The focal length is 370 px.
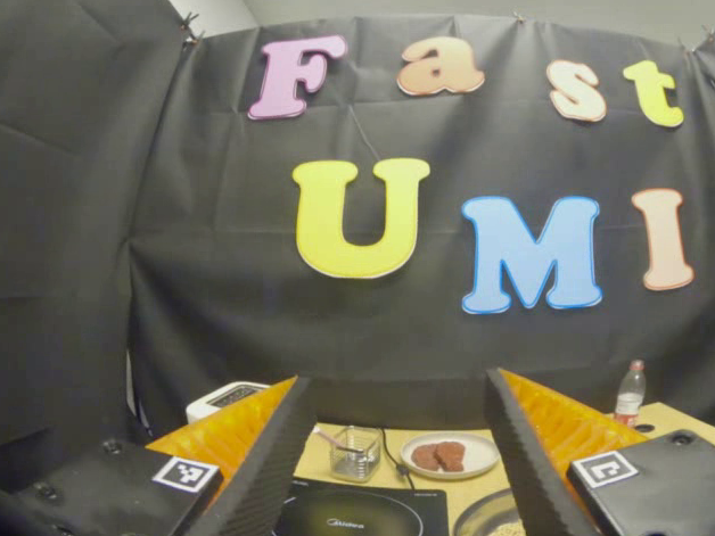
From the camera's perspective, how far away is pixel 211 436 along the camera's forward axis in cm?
10.4

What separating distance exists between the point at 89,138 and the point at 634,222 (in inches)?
61.06

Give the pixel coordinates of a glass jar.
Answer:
(354,451)

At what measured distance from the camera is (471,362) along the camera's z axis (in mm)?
858

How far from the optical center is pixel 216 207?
100.0 cm

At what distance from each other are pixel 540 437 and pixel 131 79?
1323 mm

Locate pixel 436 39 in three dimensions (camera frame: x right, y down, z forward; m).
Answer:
(0.241, -0.823, 0.927)

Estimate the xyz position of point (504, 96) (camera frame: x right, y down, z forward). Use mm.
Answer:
(427, -561, 886)

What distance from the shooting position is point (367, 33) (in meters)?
0.969

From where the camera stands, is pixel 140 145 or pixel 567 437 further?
pixel 140 145

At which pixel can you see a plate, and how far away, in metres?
[450, 454], 0.697 metres

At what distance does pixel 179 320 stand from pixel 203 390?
0.253 m

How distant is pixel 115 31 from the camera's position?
705mm

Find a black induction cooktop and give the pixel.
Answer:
(355, 533)

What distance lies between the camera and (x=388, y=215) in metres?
0.920

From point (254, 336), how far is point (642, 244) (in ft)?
3.647

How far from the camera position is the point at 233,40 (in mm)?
1054

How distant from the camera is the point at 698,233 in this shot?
2.423 feet
